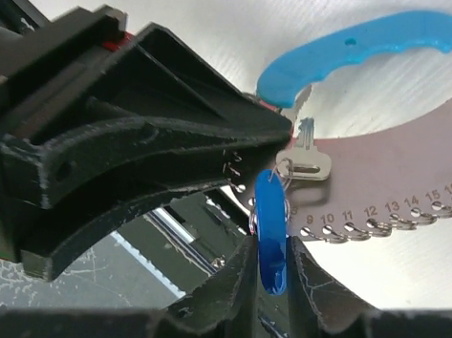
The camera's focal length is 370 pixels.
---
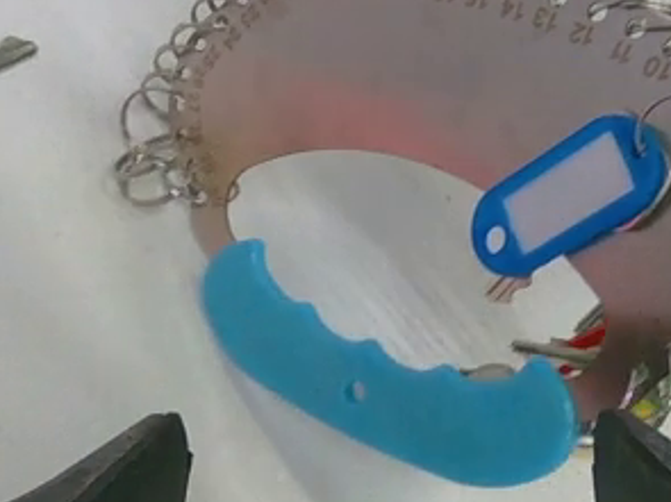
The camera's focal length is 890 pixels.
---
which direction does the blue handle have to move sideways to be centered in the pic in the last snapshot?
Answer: left
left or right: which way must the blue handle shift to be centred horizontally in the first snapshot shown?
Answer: left
